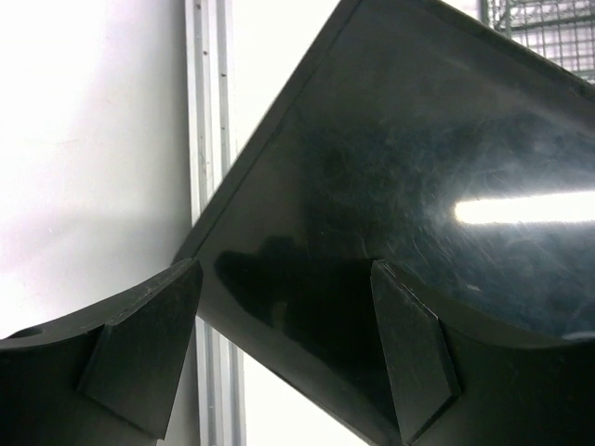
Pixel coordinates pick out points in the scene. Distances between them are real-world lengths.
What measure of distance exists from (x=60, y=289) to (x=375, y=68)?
0.292 metres

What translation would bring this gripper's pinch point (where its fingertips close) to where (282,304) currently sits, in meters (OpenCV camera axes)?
(-0.002, 0.017, 0.009)

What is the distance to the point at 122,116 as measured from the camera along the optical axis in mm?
375

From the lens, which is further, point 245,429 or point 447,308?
point 245,429

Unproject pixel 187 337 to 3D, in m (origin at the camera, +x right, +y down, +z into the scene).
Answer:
(-0.041, 0.040, 0.132)

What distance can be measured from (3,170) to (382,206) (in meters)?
0.264

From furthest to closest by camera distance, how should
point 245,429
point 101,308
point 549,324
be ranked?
point 245,429, point 549,324, point 101,308

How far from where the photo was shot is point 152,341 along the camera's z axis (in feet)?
0.335

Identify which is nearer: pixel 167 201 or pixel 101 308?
pixel 101 308

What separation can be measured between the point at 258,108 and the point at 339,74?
213mm

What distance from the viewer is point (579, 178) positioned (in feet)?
0.464

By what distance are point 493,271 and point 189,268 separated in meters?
0.120

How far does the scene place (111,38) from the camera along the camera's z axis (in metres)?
0.364

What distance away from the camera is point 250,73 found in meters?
0.352

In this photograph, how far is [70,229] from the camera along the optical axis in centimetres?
30.5

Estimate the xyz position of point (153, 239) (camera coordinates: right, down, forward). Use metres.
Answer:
(-0.168, 0.013, 0.415)

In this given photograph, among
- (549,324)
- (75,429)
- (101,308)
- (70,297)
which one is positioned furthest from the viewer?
(70,297)

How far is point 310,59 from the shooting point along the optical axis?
154 mm

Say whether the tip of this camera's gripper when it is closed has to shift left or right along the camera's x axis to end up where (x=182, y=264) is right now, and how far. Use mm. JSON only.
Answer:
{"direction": "left", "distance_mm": 38}

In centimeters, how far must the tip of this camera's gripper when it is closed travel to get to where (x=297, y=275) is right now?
0.9

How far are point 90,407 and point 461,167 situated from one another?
14.5 cm

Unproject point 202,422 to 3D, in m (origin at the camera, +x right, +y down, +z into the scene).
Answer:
(-0.111, 0.219, 0.406)

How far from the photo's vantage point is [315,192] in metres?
0.154

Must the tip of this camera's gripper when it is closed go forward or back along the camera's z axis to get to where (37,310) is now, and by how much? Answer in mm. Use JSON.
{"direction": "forward", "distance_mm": 123}

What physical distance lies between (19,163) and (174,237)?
0.205 meters

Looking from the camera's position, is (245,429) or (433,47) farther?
(245,429)

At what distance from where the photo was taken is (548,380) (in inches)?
1.89
